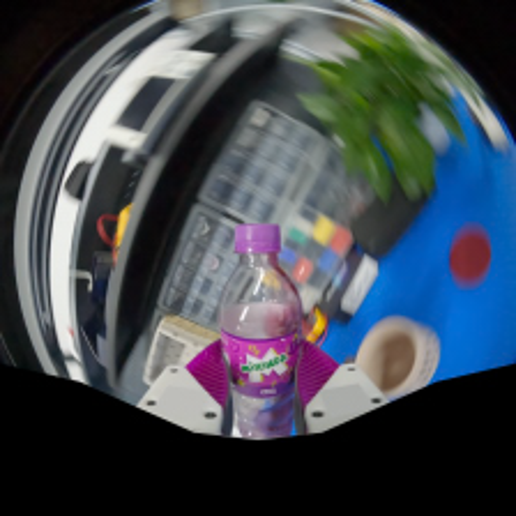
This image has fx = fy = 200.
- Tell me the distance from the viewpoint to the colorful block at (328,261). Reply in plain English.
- About 40.1 cm from the camera.
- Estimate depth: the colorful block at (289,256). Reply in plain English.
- 41.4 cm or so.
